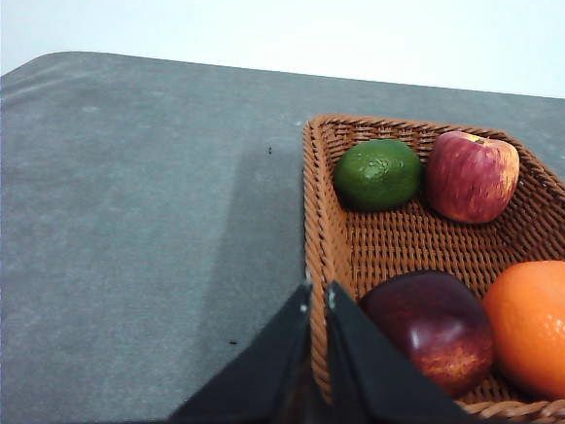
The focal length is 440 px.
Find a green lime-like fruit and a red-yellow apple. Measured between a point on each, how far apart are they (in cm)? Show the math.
Green lime-like fruit: pixel (378, 174), depth ≈ 33.6 cm
Red-yellow apple: pixel (472, 176), depth ≈ 33.0 cm
Gap in the image plane ≈ 6.9 cm
Depth gap = 33.6 − 33.0 = 0.6 cm
Total distance = √(gap in the image plane² + depth gap²) = √(6.9² + 0.6²) = 6.9 cm
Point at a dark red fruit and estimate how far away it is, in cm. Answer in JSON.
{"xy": [433, 327], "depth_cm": 19.4}
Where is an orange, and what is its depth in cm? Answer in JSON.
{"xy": [559, 327], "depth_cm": 20.3}
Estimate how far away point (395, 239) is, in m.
0.34
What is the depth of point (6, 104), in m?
0.50
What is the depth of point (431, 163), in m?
0.36
